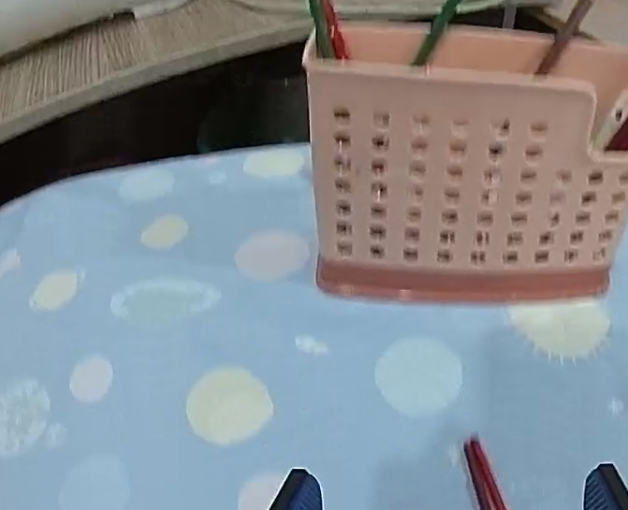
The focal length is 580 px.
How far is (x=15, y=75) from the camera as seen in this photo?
524mm

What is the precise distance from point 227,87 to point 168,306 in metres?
0.49

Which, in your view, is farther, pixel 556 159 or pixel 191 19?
pixel 191 19

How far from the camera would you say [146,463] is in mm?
277

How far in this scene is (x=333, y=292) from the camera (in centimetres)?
34.9

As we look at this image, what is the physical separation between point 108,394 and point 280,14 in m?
0.40

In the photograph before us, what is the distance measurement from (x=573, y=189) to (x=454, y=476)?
161 mm

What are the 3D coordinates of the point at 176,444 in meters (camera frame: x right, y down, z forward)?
(-0.075, 0.095, 0.284)

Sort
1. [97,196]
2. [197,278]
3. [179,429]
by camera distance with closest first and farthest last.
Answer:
[179,429] < [197,278] < [97,196]

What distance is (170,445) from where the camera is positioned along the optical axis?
11.16 inches

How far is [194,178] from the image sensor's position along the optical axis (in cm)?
45.5

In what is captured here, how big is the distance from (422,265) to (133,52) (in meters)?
0.36

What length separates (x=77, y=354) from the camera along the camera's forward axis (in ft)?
1.10

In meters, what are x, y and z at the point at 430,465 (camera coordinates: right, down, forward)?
(0.054, 0.102, 0.261)

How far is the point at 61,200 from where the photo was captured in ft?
1.50

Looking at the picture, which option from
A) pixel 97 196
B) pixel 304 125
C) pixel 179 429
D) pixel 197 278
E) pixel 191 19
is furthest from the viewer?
pixel 304 125

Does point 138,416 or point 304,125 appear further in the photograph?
point 304,125

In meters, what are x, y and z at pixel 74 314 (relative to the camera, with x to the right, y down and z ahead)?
(-0.161, 0.034, 0.359)

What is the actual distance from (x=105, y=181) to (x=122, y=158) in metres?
0.35

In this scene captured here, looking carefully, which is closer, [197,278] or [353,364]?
[353,364]

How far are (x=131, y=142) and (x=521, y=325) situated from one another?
0.65 m

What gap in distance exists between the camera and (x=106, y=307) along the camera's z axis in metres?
0.36

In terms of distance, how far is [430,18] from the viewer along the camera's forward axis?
0.54 m
